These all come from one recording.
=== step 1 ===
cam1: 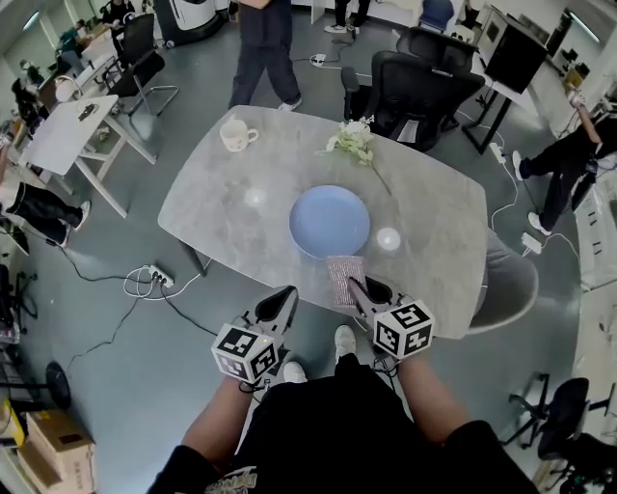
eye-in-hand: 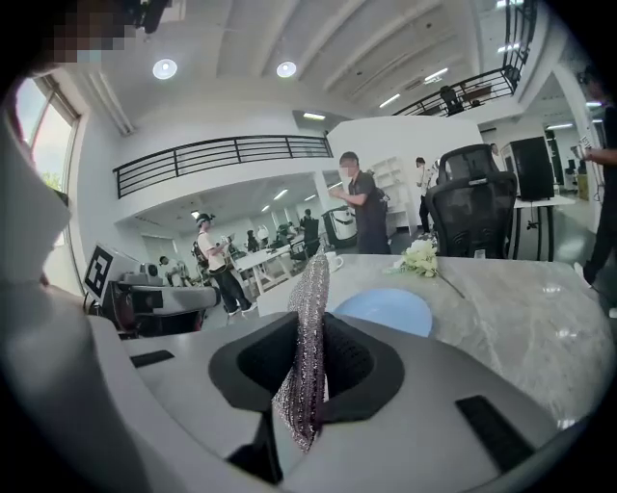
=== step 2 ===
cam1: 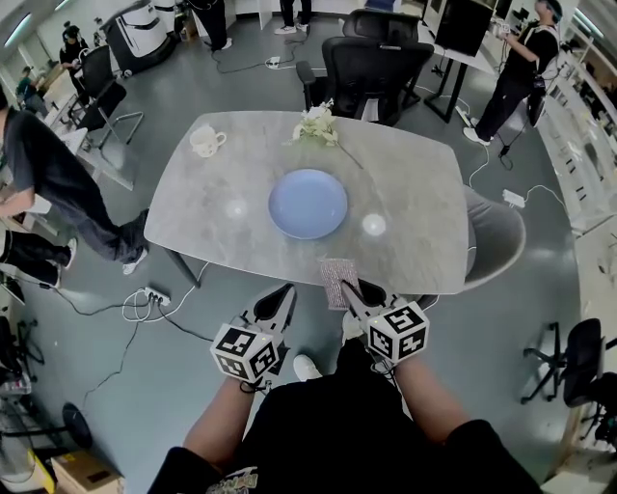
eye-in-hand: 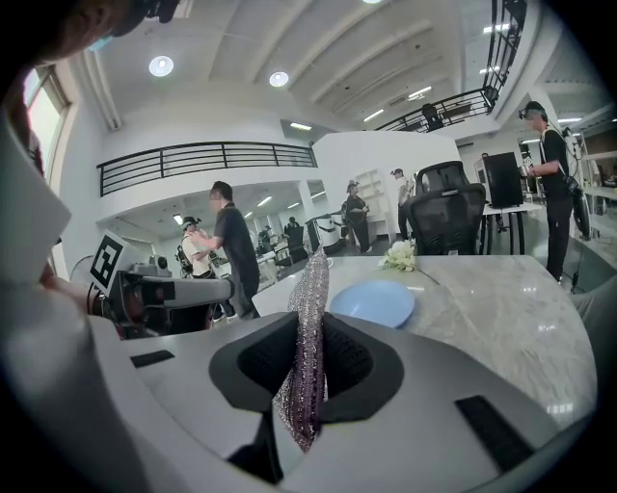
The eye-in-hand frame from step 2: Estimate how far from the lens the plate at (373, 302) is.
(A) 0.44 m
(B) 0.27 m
A
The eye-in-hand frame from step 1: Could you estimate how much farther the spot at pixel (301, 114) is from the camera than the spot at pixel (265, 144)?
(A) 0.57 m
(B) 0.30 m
A
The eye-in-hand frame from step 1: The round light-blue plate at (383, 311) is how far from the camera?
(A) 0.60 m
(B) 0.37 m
B
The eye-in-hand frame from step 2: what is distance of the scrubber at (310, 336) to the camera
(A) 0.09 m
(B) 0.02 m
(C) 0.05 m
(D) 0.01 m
A
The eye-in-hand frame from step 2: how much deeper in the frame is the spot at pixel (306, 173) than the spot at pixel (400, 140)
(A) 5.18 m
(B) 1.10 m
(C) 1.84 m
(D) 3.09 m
C
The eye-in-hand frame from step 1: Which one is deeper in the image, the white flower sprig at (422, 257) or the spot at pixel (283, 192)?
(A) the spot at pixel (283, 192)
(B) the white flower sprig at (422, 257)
A
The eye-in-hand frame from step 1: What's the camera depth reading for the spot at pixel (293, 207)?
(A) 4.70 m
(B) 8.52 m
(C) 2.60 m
A
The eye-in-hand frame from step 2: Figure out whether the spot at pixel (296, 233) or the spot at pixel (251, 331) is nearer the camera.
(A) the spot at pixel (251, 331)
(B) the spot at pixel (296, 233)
A
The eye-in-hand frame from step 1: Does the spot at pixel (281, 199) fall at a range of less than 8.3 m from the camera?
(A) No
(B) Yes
B
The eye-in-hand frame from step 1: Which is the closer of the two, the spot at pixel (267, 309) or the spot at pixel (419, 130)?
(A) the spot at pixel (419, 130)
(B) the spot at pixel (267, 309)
B
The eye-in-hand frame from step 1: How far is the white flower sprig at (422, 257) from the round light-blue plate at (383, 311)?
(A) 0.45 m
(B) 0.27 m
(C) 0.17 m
B
